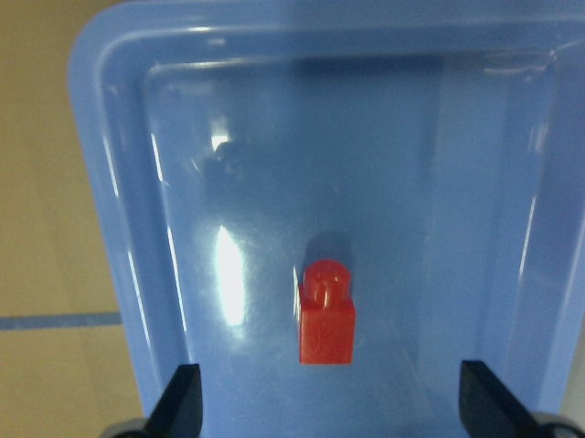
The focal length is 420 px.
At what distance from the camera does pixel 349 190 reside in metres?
0.240

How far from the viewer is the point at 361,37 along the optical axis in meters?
0.199

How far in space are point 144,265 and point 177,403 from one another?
12.2 cm

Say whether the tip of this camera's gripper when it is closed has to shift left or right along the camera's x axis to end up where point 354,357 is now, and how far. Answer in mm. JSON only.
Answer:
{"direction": "right", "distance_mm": 27}

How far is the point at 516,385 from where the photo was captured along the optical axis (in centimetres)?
29.1

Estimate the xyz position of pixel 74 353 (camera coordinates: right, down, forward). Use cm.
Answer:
(-14.1, 8.5, 27.0)

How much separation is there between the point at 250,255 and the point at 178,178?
0.199ft

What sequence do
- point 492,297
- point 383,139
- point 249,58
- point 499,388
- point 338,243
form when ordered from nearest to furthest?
1. point 499,388
2. point 249,58
3. point 383,139
4. point 338,243
5. point 492,297

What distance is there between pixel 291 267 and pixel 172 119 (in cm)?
10.8

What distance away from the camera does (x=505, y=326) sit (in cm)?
28.2

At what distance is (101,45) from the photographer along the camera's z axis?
0.184 meters

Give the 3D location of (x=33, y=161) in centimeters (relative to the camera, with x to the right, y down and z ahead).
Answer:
(-13.9, -3.1, 22.4)

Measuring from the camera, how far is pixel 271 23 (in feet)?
0.610

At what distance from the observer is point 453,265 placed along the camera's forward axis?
0.262 meters

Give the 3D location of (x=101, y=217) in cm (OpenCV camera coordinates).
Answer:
(-9.6, -0.2, 21.1)

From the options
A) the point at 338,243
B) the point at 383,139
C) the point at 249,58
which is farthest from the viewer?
the point at 338,243

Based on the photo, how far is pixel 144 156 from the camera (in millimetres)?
220

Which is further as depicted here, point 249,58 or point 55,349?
point 55,349

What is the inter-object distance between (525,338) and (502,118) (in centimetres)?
14.7

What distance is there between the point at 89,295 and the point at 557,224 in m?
0.279

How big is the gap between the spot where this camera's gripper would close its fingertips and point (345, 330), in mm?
79

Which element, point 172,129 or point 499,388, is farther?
point 172,129

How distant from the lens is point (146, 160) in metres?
0.222

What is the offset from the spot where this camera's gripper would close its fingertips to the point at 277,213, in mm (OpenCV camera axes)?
(-22, -62, 82)

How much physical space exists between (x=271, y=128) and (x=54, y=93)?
4.34 inches

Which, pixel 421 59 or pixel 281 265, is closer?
pixel 421 59

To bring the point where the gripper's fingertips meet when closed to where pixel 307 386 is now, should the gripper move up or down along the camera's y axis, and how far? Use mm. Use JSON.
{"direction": "down", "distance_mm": 56}
